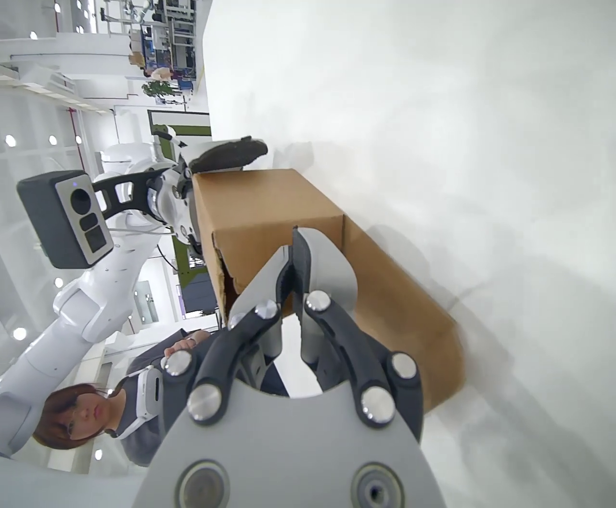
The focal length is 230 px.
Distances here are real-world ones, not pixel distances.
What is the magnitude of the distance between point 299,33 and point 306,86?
38 mm

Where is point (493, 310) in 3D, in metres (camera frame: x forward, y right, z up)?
(0.072, 0.063, -0.023)

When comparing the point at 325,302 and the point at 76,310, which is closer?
the point at 325,302

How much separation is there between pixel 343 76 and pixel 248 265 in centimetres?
11.7

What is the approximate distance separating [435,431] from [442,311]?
6.2 centimetres

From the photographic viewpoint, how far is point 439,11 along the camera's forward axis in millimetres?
71

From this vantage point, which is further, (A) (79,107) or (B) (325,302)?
(A) (79,107)

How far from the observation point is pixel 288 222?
13.2cm

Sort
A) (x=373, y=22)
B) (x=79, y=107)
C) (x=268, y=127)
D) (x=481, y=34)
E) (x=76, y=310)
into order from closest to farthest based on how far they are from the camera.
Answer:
(x=481, y=34)
(x=373, y=22)
(x=268, y=127)
(x=76, y=310)
(x=79, y=107)

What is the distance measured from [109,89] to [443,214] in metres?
7.22

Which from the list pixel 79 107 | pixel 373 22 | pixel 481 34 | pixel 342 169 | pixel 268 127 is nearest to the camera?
pixel 481 34

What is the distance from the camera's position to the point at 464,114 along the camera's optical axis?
7.1cm

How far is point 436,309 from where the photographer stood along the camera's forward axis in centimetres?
9.1

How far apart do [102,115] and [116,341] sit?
17.424 ft

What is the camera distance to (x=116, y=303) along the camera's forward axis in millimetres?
364

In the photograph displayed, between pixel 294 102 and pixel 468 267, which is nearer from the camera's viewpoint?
pixel 468 267

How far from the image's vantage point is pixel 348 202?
0.14 m

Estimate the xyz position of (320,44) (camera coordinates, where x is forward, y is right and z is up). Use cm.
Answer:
(13.5, 1.0, 12.0)

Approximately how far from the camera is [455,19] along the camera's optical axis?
2.64 inches

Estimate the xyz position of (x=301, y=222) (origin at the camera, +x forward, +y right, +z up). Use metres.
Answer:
(0.134, -0.001, 0.010)

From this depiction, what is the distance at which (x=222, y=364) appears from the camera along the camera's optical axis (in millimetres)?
63

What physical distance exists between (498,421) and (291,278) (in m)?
0.10

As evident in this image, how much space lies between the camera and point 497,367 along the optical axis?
2.82 inches
